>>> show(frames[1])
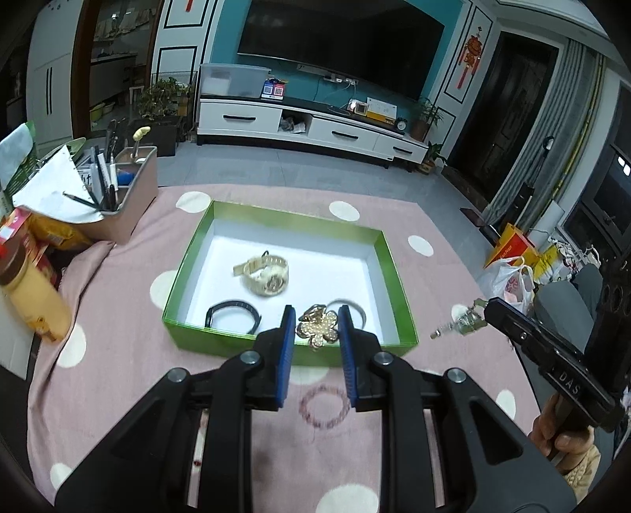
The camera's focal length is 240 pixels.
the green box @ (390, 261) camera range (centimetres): 34.3
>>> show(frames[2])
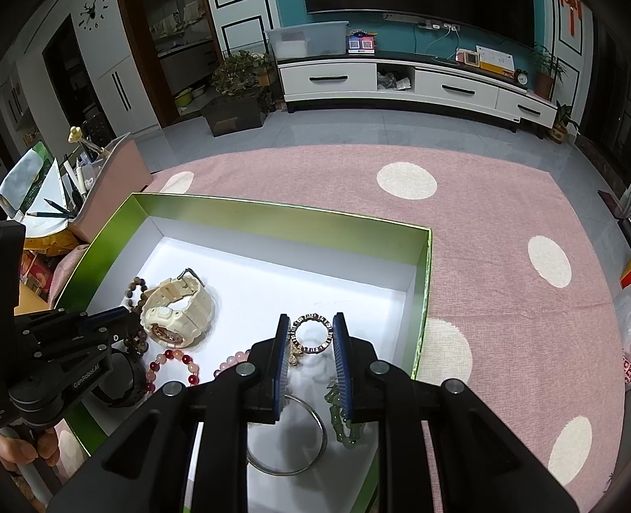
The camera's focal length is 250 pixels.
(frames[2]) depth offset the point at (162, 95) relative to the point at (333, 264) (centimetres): 156.2
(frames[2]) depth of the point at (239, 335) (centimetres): 17.9
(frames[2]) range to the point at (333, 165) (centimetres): 29.5
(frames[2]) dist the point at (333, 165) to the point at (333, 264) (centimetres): 16.4
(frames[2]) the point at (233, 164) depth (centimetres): 32.4
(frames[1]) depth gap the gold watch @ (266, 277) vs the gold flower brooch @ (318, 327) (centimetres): 19.1
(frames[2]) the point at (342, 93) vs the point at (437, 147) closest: point at (437, 147)
